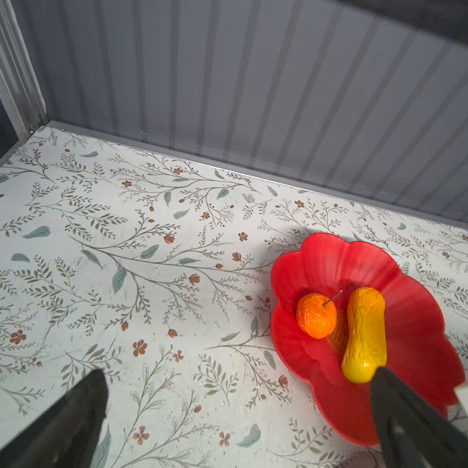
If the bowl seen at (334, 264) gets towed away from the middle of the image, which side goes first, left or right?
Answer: right
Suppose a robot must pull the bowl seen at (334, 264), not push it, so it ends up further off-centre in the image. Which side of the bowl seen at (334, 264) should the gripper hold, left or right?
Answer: right
